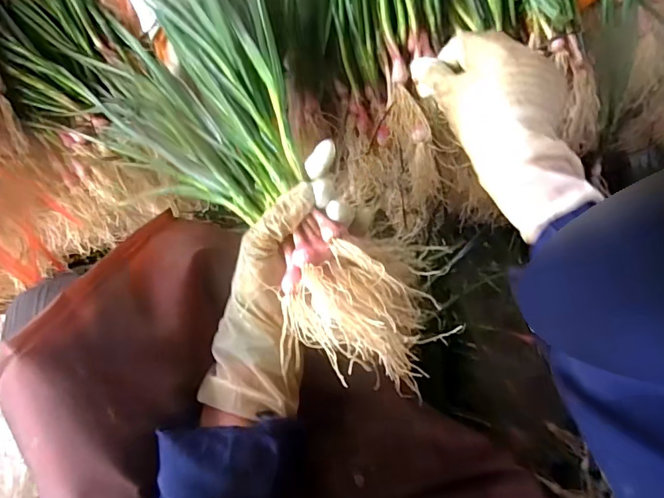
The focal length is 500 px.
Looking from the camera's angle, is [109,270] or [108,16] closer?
[109,270]

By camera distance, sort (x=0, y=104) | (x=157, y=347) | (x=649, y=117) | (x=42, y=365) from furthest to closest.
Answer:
(x=649, y=117) > (x=0, y=104) > (x=157, y=347) > (x=42, y=365)

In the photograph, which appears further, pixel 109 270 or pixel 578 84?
pixel 578 84

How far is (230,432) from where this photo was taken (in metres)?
0.302

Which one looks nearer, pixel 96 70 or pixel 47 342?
pixel 47 342

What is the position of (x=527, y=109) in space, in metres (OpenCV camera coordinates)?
(0.136, -0.098, 0.362)

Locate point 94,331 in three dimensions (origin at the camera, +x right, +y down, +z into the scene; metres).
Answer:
(-0.145, 0.051, 0.291)

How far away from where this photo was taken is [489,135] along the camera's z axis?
366 mm

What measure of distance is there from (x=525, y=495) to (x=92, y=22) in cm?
64.4

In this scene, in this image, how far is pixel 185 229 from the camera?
0.458m

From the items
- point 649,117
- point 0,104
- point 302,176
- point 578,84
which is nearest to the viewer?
point 302,176

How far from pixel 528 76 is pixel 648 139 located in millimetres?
361

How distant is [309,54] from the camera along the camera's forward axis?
0.520m

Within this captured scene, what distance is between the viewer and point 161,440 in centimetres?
29.8

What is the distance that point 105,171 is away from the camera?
0.559 m

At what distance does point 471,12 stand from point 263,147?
0.269 metres

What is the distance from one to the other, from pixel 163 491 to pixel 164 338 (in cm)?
9.8

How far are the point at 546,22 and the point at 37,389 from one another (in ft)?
1.646

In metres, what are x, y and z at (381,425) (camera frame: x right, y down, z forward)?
(0.041, 0.153, 0.426)

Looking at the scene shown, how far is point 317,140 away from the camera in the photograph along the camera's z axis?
0.539m

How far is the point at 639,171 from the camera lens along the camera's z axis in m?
0.720

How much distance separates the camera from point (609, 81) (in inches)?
20.49

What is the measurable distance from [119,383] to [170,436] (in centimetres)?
4.5
